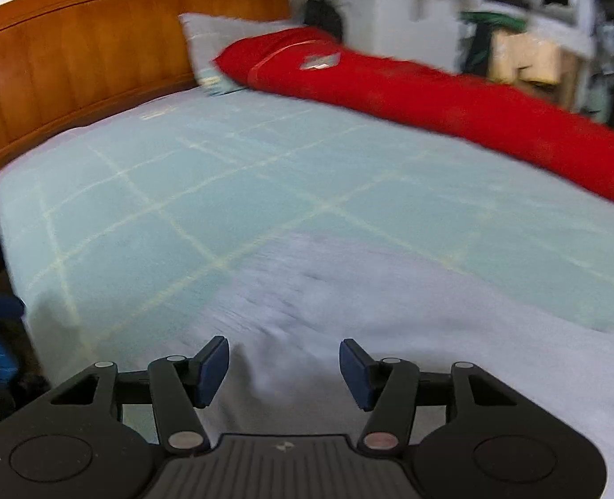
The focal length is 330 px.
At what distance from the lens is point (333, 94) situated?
0.78 meters

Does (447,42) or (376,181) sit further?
(447,42)

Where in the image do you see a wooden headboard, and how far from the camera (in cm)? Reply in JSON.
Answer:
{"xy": [74, 66], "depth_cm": 74.7}

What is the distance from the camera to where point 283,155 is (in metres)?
0.53

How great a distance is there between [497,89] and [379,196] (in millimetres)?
633

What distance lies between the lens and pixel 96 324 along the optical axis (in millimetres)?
253

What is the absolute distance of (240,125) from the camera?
0.68m

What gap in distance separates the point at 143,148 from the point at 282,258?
1.526ft

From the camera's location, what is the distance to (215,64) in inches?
40.22

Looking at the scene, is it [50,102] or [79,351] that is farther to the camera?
[50,102]

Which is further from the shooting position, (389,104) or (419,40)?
(419,40)

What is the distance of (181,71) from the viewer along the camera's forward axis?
1.06 meters

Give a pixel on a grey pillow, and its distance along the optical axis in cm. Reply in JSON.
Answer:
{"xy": [216, 48], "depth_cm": 102.2}

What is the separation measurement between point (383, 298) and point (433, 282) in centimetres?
5.3

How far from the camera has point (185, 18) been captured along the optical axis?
96.6cm

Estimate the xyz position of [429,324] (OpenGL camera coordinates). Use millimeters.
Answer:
(96, -57, -239)

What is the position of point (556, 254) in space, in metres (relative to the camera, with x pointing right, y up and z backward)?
(0.319, -0.001, -0.330)

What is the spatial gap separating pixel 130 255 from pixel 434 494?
0.36 meters

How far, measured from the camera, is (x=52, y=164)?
58.9 centimetres
